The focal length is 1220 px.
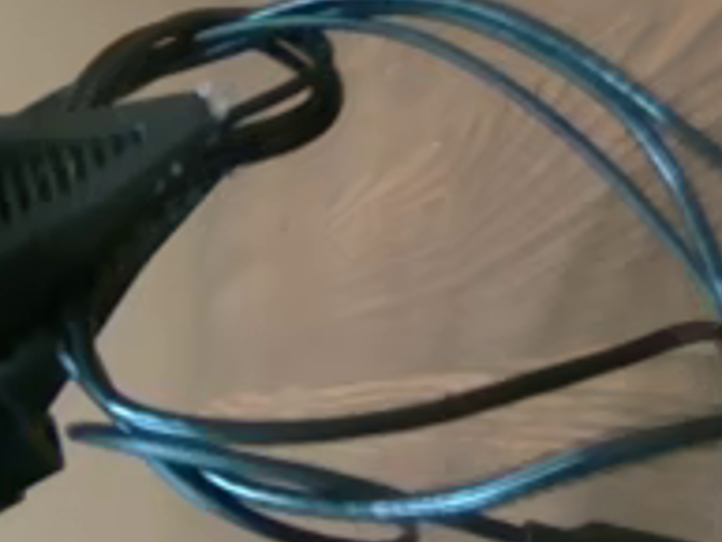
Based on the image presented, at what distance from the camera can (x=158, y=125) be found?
0.275 m

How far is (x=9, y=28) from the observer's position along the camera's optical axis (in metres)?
1.029

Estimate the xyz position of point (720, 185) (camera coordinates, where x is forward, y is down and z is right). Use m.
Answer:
(0.403, -0.028, 0.114)

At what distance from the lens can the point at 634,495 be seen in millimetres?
422

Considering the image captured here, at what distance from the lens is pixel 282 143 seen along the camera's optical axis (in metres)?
0.290

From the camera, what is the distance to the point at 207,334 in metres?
1.024

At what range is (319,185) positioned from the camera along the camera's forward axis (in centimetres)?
79.8

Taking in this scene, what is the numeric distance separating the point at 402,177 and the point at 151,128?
39.5 cm

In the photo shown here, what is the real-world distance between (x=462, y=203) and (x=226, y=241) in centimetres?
45.4

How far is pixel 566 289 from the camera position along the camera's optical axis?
19.03 inches

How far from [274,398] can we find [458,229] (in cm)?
28.2

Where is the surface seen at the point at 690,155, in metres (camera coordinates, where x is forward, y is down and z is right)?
(0.416, -0.039, 0.108)

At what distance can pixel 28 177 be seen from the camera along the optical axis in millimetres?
276

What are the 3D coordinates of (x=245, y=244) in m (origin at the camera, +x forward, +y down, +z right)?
(0.955, -0.021, -0.093)

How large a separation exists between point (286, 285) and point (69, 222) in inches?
22.51

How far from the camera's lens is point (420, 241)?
628 millimetres
